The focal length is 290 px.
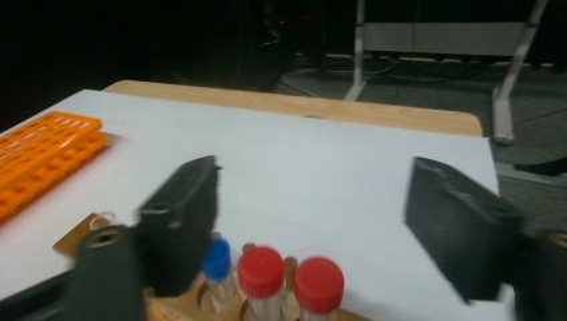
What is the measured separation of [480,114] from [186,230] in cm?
174.8

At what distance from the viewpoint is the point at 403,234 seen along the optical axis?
0.920 ft

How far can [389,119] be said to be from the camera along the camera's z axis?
465 millimetres

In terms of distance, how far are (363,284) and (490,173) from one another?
0.204 metres

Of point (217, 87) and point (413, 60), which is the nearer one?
point (217, 87)

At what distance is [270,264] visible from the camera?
12.6 cm

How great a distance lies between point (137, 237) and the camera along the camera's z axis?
0.068 m

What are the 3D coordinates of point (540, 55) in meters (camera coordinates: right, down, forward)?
(1.513, -0.614, 1.696)

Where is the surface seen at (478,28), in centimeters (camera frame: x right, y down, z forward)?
(93.7, -63.1, 138.5)

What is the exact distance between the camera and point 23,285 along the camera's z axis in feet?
0.935

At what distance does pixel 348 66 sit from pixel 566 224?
1.523m

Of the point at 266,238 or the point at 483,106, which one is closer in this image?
the point at 266,238

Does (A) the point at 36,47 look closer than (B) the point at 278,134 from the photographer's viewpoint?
No

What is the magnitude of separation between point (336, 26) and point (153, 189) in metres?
2.043

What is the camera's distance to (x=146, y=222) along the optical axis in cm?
6.8

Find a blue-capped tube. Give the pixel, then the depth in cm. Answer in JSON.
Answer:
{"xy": [217, 261], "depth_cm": 13.9}

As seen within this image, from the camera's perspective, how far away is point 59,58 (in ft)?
3.992

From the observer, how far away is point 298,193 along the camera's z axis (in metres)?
0.339
